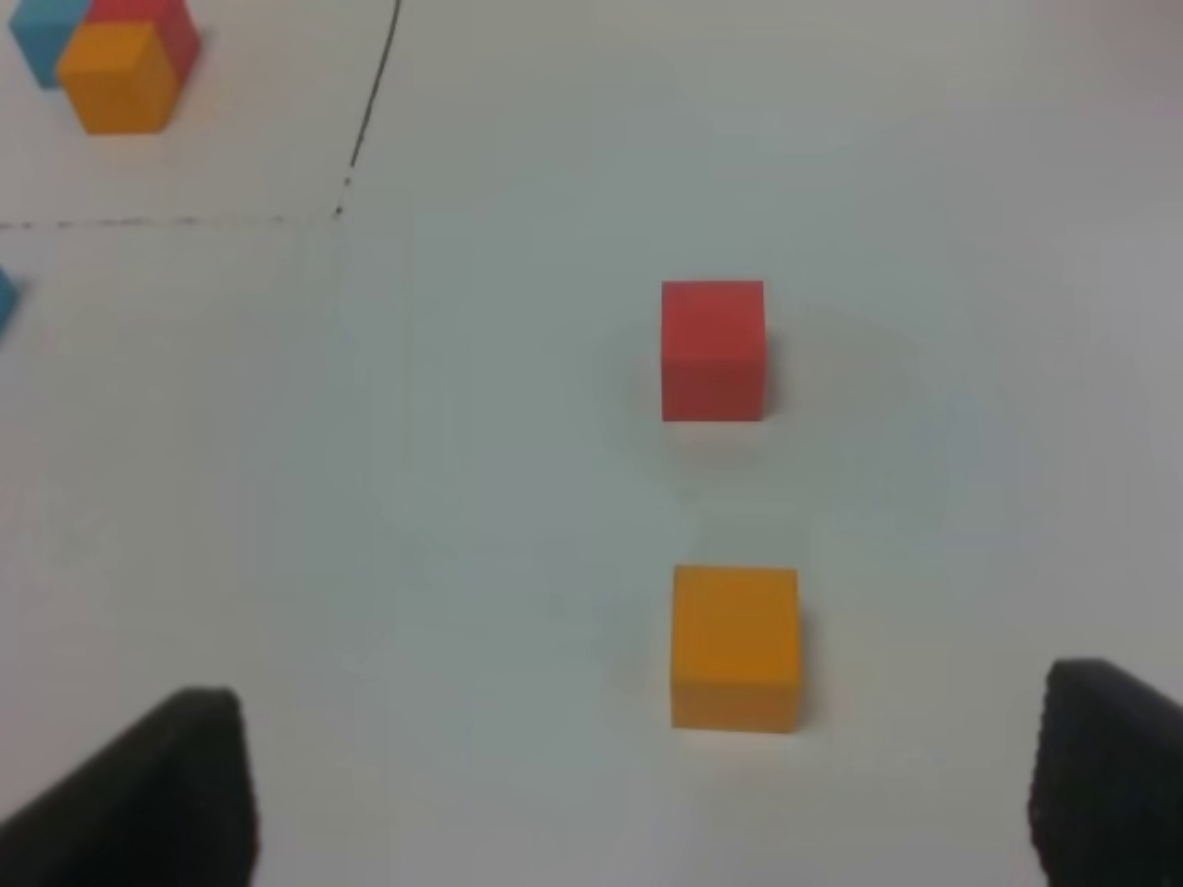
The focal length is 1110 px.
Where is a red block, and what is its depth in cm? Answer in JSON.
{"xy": [712, 318], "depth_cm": 42.5}
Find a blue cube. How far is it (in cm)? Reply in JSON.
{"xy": [39, 32], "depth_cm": 58.4}
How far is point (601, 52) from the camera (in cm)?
60.8
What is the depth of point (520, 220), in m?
0.528
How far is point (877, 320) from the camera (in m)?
0.474
